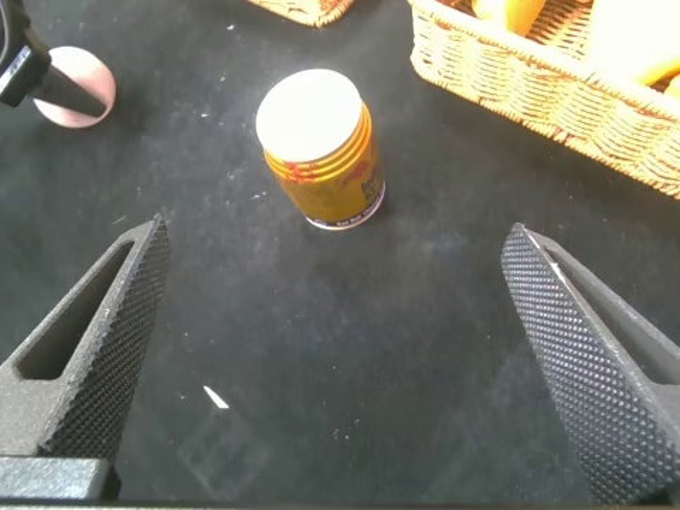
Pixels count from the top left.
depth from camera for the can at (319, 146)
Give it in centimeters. 25 cm
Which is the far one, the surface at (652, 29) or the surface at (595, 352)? the surface at (652, 29)
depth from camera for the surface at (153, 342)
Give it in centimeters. 33 cm
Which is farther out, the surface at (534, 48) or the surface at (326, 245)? the surface at (326, 245)
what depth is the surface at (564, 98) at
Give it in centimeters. 28 cm
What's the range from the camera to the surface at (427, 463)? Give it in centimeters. 27 cm
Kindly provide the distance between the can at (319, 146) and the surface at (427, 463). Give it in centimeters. 19 cm
